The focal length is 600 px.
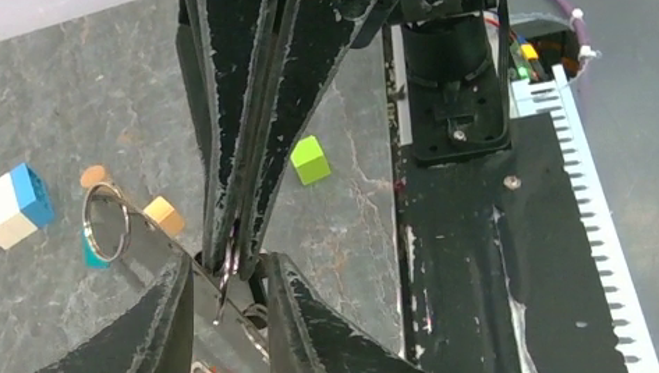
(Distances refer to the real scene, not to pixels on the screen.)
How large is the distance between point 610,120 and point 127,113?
0.442 meters

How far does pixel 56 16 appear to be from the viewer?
82.8 cm

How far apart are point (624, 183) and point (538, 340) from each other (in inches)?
4.98

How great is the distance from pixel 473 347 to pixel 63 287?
33.5cm

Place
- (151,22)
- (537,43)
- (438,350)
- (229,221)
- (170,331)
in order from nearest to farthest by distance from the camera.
(170,331)
(229,221)
(438,350)
(537,43)
(151,22)

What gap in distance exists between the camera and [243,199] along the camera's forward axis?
0.489 feet

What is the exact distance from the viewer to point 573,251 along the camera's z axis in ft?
1.327

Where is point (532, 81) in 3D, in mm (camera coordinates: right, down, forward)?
(158, -83, 507)

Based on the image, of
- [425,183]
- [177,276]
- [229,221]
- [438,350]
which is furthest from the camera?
[425,183]

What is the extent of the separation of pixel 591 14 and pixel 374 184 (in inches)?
9.09

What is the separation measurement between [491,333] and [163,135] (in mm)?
355

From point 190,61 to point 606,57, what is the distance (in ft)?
1.356

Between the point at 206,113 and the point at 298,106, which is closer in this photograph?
the point at 298,106

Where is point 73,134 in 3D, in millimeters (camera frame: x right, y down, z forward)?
(-280, -57, 624)

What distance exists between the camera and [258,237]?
0.154 metres

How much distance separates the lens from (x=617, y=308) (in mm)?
377

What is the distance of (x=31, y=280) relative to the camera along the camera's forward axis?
1.666 ft

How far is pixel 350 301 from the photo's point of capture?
420 millimetres

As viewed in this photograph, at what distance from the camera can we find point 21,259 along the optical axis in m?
0.525

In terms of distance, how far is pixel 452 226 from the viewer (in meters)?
0.438

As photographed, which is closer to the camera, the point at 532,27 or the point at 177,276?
the point at 177,276

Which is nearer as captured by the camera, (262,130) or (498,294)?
(262,130)

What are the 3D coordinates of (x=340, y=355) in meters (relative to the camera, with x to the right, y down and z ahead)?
(0.001, 0.024, 0.087)
